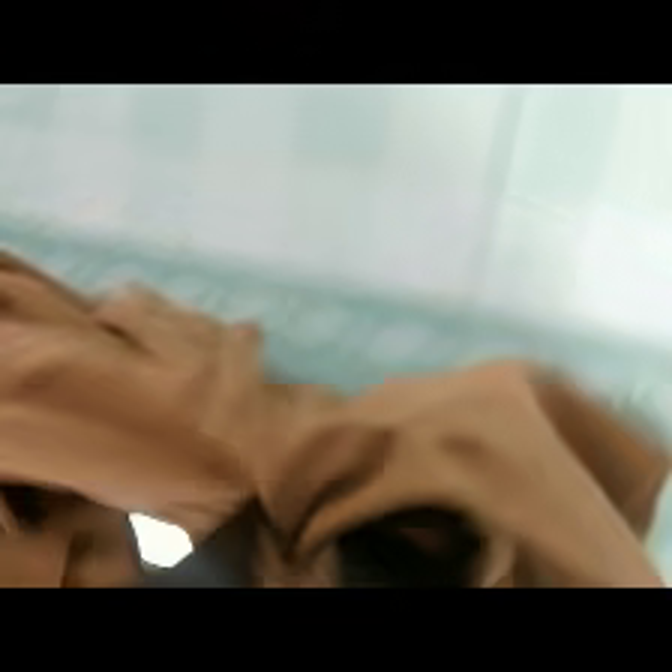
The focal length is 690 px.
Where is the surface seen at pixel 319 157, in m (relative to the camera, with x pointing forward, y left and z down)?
(0.278, -0.011, -0.087)

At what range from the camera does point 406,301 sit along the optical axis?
0.28 metres

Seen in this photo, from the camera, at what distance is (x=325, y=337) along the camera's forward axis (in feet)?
0.97

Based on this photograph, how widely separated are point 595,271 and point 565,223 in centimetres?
2.0

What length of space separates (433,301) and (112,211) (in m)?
0.15

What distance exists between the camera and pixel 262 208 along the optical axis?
11.54 inches

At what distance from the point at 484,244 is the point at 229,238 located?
0.358ft

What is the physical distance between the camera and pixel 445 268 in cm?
26.9

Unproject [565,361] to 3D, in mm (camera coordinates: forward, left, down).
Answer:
(262, -104, -5)

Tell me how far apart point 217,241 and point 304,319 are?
0.172ft

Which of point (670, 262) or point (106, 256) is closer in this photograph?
point (670, 262)

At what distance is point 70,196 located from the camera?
1.078 feet

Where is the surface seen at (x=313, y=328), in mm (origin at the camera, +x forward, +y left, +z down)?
(298, -9, -19)

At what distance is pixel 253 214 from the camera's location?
0.29m

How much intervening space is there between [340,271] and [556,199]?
0.284ft

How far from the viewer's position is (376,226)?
27.6 centimetres

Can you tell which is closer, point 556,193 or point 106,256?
point 556,193

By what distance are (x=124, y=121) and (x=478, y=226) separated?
0.16 metres

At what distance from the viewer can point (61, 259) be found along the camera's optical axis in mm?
339

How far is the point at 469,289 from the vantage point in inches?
10.55
